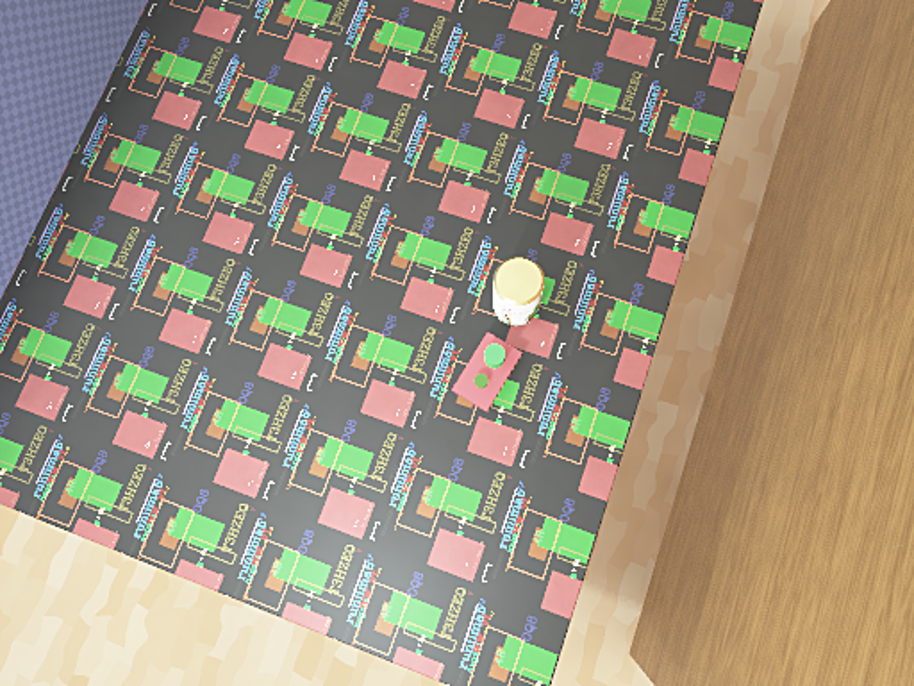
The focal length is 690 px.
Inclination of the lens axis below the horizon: 78 deg
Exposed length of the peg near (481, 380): 11 millimeters
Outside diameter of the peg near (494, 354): 29 millimeters
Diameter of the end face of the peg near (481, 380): 19 millimeters
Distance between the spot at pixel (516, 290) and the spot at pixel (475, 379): 148 millimeters
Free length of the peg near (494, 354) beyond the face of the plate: 33 millimeters
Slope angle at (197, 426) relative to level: 0 deg
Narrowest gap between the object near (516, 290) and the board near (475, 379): 27 millimeters
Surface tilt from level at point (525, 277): 0 deg
